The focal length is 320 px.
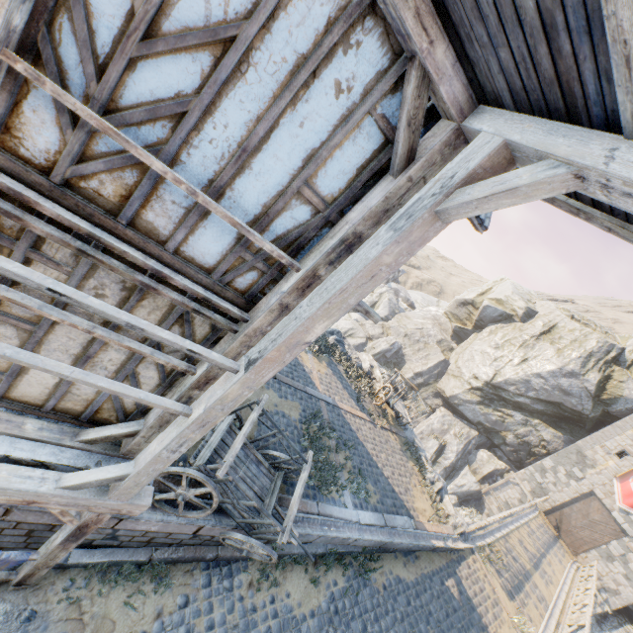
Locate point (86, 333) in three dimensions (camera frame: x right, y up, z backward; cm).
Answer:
(-260, -20, -358)

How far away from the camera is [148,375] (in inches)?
165

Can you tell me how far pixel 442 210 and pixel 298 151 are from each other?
4.56 ft

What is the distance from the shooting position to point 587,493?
2397 centimetres

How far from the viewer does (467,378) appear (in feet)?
103

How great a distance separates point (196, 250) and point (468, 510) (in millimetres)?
32929

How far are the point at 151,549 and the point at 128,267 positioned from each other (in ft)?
21.3

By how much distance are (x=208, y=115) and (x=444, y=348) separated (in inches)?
1492

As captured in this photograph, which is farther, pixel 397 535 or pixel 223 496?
pixel 397 535

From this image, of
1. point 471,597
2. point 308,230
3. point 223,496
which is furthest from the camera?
point 471,597

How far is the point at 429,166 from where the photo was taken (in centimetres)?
279

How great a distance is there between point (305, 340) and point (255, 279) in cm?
106

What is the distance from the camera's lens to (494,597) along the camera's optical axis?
11.5 metres

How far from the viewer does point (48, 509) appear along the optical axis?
4.01 meters

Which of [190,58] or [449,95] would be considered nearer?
[190,58]

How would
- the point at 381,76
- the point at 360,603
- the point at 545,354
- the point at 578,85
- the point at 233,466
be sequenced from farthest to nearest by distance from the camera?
the point at 545,354 → the point at 360,603 → the point at 233,466 → the point at 381,76 → the point at 578,85

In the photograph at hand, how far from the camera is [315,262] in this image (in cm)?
317

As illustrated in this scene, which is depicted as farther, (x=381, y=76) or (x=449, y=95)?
(x=381, y=76)

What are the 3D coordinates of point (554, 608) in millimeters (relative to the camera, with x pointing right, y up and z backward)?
(10898, -13390, -14500)

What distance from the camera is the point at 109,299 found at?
3373 millimetres

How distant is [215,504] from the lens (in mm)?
5305

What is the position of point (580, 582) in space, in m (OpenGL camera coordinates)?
(15.88, -15.99, -19.06)

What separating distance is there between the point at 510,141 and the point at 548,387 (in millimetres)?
32745
